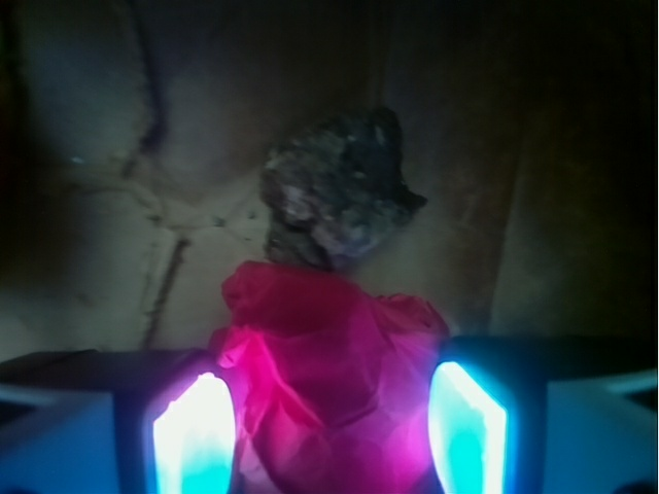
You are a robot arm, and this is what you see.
**Distance of pixel (179,101) from the lens? In cm, please. Number only.**
8.6

